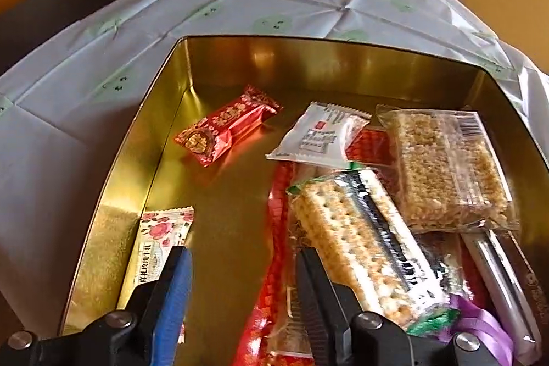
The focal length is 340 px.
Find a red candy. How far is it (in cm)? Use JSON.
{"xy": [228, 126], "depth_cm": 23.7}
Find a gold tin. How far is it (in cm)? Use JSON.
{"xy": [135, 145], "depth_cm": 19.7}
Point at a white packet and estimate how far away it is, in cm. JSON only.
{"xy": [319, 134], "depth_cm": 21.7}
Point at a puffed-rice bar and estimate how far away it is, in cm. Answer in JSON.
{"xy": [448, 167], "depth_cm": 18.6}
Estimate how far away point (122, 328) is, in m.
0.072
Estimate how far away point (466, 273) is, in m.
0.166
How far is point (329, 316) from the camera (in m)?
0.078
